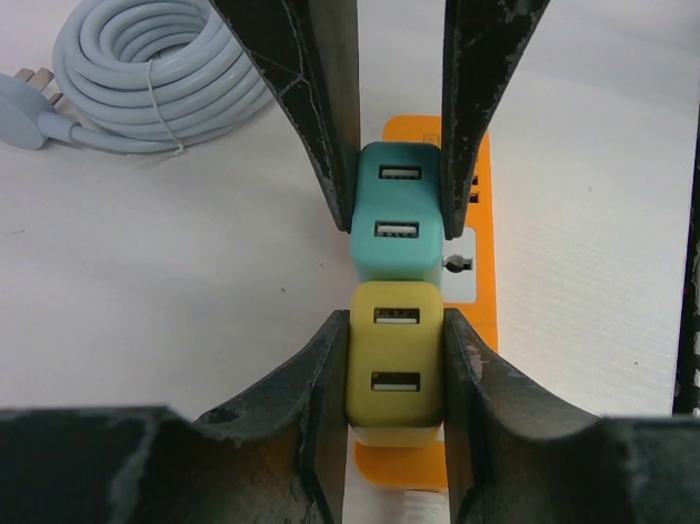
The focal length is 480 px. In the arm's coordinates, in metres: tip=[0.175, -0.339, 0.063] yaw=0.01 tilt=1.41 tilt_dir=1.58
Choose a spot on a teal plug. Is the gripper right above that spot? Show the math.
Teal plug: at (398, 232)
Going straight down, the gripper lands at: (398, 319)
Offset right in the picture: about 0.000 m
Offset up in the picture: about 0.013 m
Picture right, in the arm's axes = (cos(yaw), sin(yaw)) = (cos(0.01), sin(0.01)) = (1.000, 0.010)
Picture up, in the arm's axes = (-sin(yaw), cos(yaw)) = (-0.010, 1.000)
Move = offset right * picture right + offset up * picture up = 0.000 * (1.000, 0.010) + 0.013 * (-0.010, 1.000) = (0.000, 0.013) m
New position = tip + move = (0.175, -0.339) + (0.000, 0.013) = (0.175, -0.326) m
Distance to move = sqrt(0.000^2 + 0.013^2) = 0.013 m
Lined up (within 0.02 m)? 0.013 < 0.02, so yes
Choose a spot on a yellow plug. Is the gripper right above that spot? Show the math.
Yellow plug: at (395, 349)
Going straight down, the gripper lands at: (398, 319)
Offset right in the picture: about -0.001 m
Offset up in the picture: about -0.017 m
Picture right, in the arm's axes = (cos(yaw), sin(yaw)) = (cos(0.01), sin(0.01)) = (1.000, 0.010)
Picture up, in the arm's axes = (-sin(yaw), cos(yaw)) = (-0.010, 1.000)
Move = offset right * picture right + offset up * picture up = -0.001 * (1.000, 0.010) + (-0.017) * (-0.010, 1.000) = (-0.001, -0.017) m
New position = tip + move = (0.175, -0.339) + (-0.001, -0.017) = (0.174, -0.356) m
Distance to move = sqrt((-0.001)^2 + (-0.017)^2) = 0.017 m
Lined up (within 0.02 m)? 0.017 < 0.02, so yes
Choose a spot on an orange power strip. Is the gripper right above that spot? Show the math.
Orange power strip: at (395, 467)
Going straight down, the gripper lands at: (398, 319)
Offset right in the picture: about 0.000 m
Offset up in the picture: about -0.041 m
Picture right, in the arm's axes = (cos(yaw), sin(yaw)) = (cos(0.01), sin(0.01)) = (1.000, 0.010)
Picture up, in the arm's axes = (-sin(yaw), cos(yaw)) = (-0.010, 1.000)
Move = offset right * picture right + offset up * picture up = 0.000 * (1.000, 0.010) + (-0.041) * (-0.010, 1.000) = (0.000, -0.041) m
New position = tip + move = (0.175, -0.339) + (0.000, -0.041) = (0.175, -0.380) m
Distance to move = sqrt(0.000^2 + (-0.041)^2) = 0.041 m
Lined up (within 0.02 m)? 0.041 >= 0.02, so no
